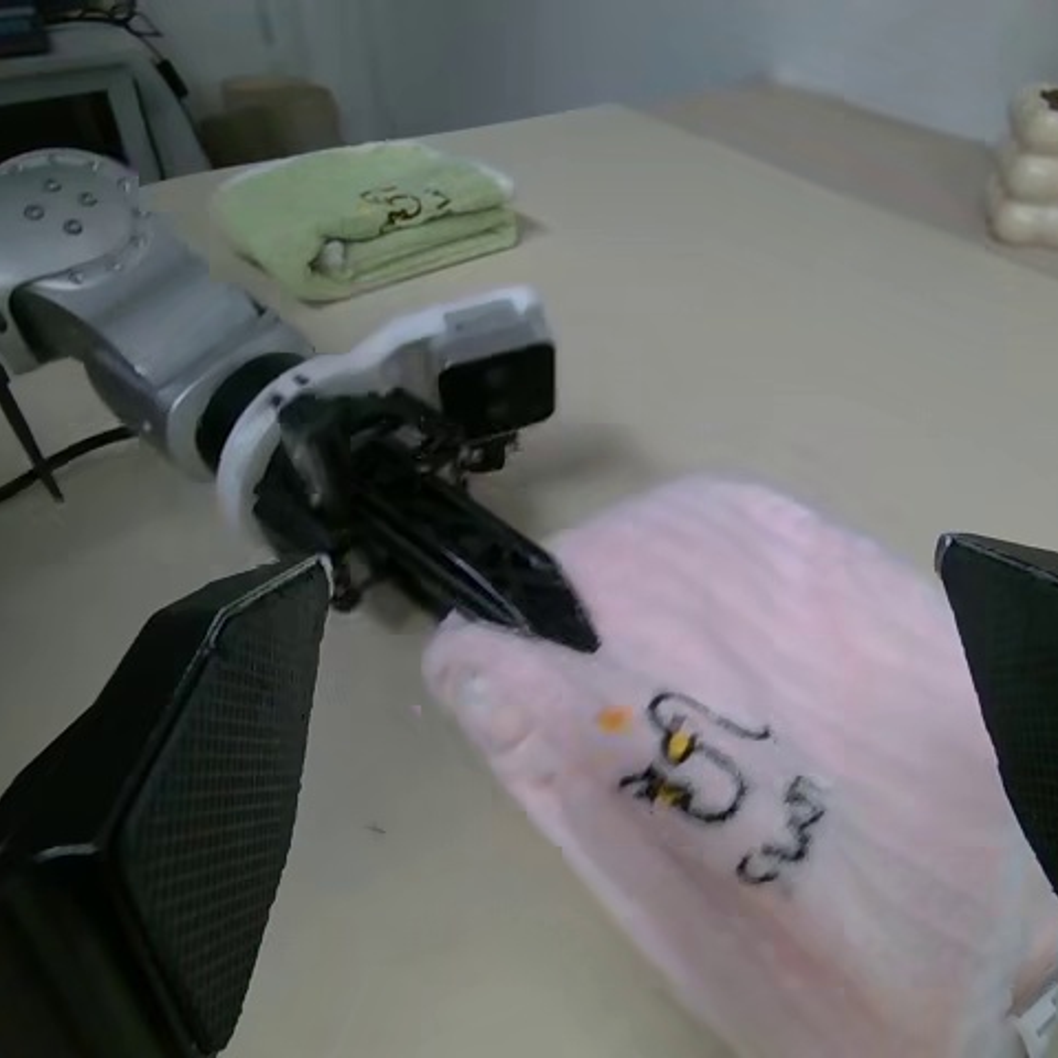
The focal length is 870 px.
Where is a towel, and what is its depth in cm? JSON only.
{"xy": [344, 221], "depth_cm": 48.0}
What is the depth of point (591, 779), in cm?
23.0
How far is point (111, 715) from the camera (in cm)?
6.5
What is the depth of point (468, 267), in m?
0.523
